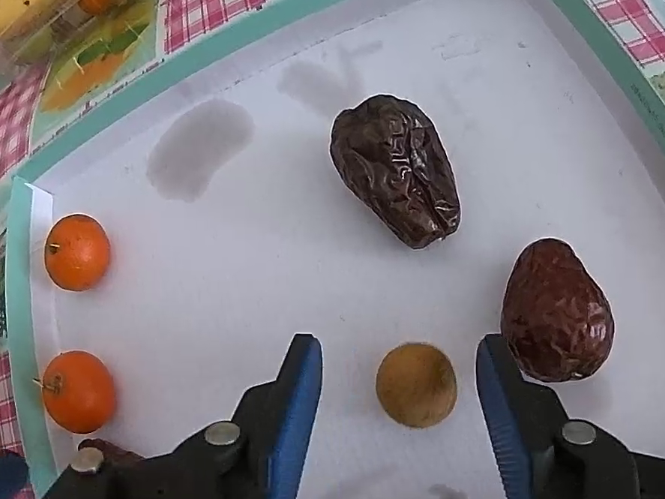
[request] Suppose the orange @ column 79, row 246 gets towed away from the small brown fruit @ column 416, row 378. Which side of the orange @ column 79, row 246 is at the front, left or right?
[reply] Left.
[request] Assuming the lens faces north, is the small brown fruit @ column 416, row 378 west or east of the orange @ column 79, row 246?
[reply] East.
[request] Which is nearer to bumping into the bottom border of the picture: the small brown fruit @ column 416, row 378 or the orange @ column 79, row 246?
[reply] The small brown fruit.
